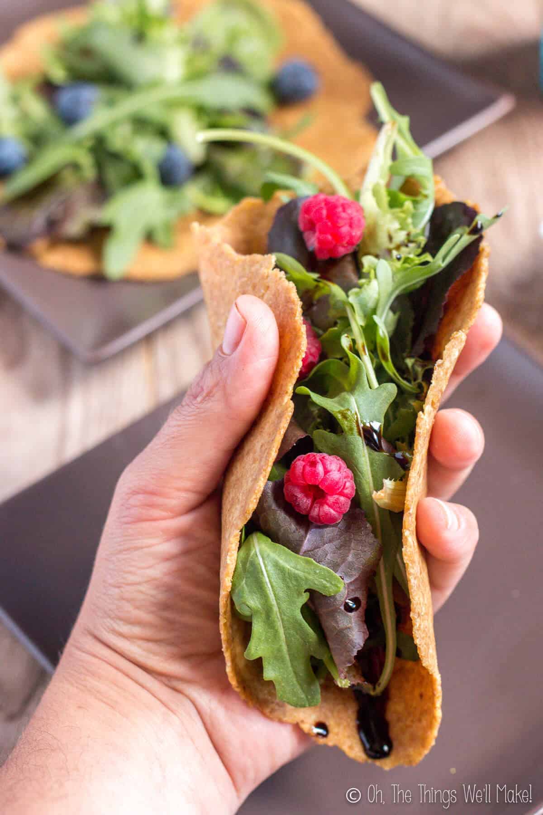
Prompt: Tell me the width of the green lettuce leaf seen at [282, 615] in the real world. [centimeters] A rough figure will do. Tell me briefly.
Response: Edge to edge, the green lettuce leaf seen at [282, 615] spans 3 cm.

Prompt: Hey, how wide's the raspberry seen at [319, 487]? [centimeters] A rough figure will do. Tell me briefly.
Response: The width of the raspberry seen at [319, 487] is 2 cm.

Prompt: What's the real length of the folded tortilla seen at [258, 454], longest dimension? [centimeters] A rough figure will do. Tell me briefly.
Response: At full length, the folded tortilla seen at [258, 454] measures close to 16 cm.

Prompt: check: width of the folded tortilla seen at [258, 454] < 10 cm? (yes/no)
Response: Yes

